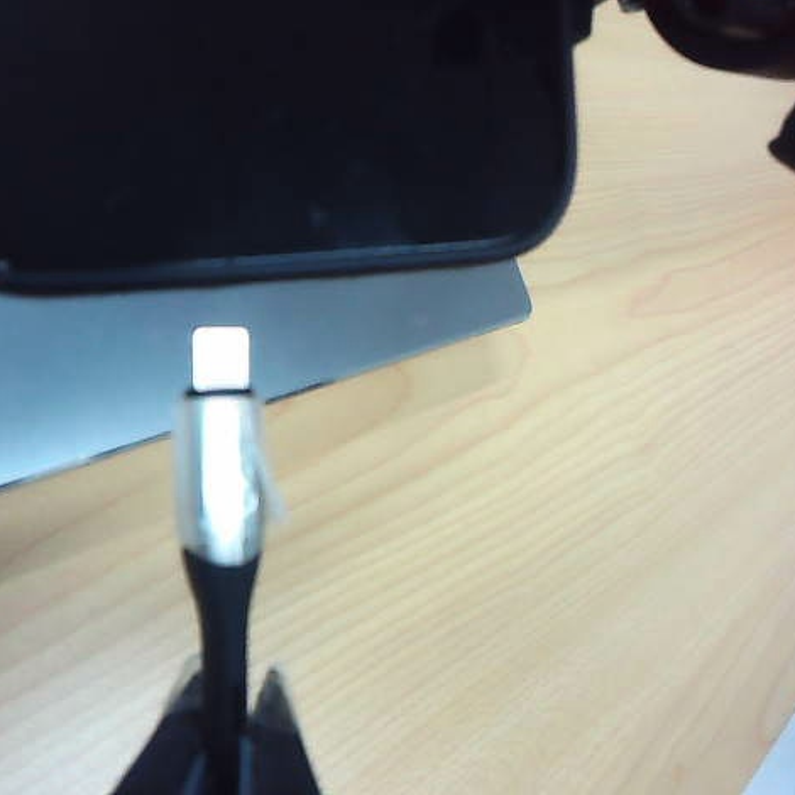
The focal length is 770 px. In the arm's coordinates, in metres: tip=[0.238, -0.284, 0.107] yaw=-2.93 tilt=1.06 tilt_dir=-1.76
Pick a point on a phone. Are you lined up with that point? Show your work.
Phone: pixel (225, 119)
Spot straight below the gripper: (33, 709)
Error right in the image ≈ -0.024 m, after correcting for the viewing angle (in raw pixels, the point is right of the landing spot)
Error up in the image ≈ 0.053 m
Image right, in the arm's axes = (cos(yaw), sin(yaw)) = (cos(-2.93), sin(-2.93)) = (-0.978, -0.210)
Image up, in the arm's axes = (-sin(yaw), cos(yaw)) = (0.210, -0.978)
Move = error right × image right + error up × image up = -0.024 × (-0.978, -0.210) + 0.053 × (0.210, -0.978) = (0.035, -0.047) m
Target = tip + move = (0.238, -0.284) + (0.035, -0.047) = (0.273, -0.331) m
Distance to move = √(0.035² + (-0.047)²) = 0.059 m
Lined up (within 0.02 m)? 0.059 ≥ 0.02, so no
